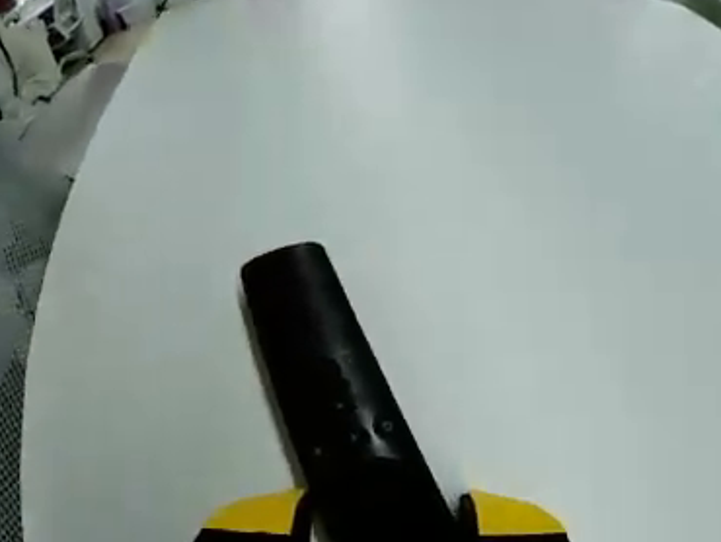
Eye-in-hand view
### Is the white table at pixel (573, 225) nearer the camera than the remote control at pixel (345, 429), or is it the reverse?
the remote control

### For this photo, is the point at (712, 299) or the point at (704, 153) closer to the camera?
the point at (712, 299)

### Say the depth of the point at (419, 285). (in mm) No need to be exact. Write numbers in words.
one hundred seventy-four millimetres

